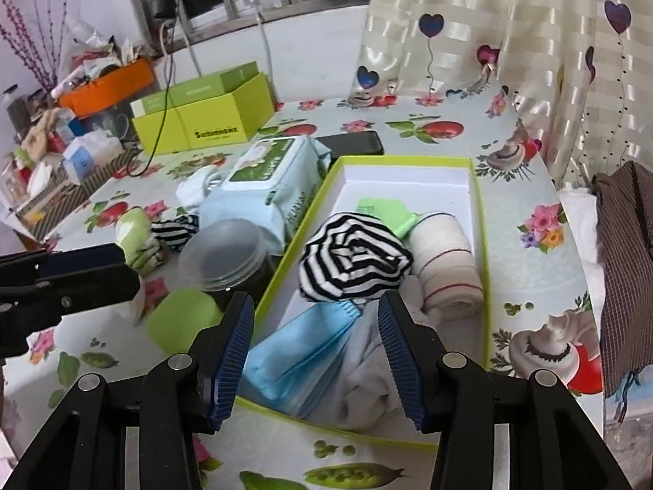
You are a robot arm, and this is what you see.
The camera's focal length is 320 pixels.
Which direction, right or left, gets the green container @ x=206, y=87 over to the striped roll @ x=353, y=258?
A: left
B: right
B
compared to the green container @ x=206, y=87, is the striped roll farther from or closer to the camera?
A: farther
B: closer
B
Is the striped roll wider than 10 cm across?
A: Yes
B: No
B
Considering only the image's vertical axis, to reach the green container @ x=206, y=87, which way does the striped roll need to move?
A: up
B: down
A
